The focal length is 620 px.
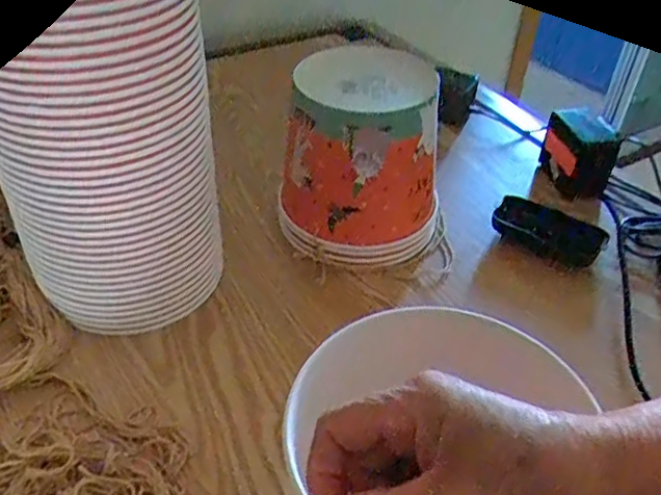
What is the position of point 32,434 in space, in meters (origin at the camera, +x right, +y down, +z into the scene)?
(-0.207, 0.130, 0.430)

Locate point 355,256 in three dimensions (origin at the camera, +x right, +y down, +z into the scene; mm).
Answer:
(24, 8, 577)

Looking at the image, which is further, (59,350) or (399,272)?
(399,272)

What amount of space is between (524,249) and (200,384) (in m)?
0.330

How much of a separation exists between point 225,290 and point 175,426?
146 millimetres

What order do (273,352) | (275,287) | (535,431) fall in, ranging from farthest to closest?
(275,287)
(273,352)
(535,431)

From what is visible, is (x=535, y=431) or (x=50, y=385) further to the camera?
(x=50, y=385)

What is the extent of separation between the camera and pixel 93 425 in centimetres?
44.8

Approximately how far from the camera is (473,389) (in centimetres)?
25.5

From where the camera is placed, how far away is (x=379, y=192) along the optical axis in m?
0.547

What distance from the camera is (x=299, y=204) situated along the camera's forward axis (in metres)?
0.581

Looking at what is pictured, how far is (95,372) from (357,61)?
0.349 meters

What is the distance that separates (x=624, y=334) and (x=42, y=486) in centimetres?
47.2

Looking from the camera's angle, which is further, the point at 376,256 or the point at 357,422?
the point at 376,256

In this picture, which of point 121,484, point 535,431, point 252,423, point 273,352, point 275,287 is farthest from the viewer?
point 275,287

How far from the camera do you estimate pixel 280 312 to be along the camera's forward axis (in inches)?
21.71

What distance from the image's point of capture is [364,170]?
0.537m

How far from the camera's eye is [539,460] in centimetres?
24.2

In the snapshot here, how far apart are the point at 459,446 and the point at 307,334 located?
29.5 cm

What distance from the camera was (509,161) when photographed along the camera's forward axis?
0.735 metres

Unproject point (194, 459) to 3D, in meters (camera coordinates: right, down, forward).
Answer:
(-0.095, 0.149, 0.435)

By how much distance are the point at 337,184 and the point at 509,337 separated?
9.61 inches

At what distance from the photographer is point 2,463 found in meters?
0.412
